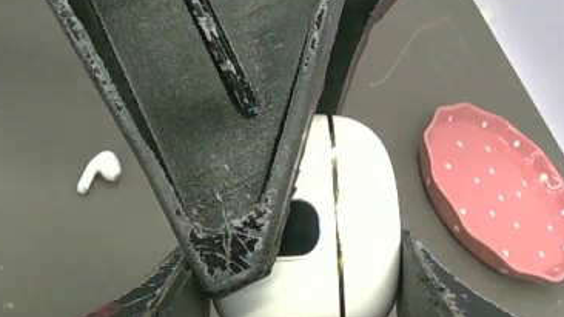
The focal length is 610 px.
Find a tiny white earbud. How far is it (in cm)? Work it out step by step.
Pixel: (105, 165)
Endpoints: (80, 177), (119, 162)
Apparent size = sqrt((119 - 80)^2 + (177 - 162)^2) = 42 px
Physical size: about 2.5 cm
Depth = focal length * physical size / apparent size = 610 * 2.5 / 42 = 36.3 cm
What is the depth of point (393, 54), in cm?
64.4
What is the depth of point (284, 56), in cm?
11.5
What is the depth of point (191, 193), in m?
0.12
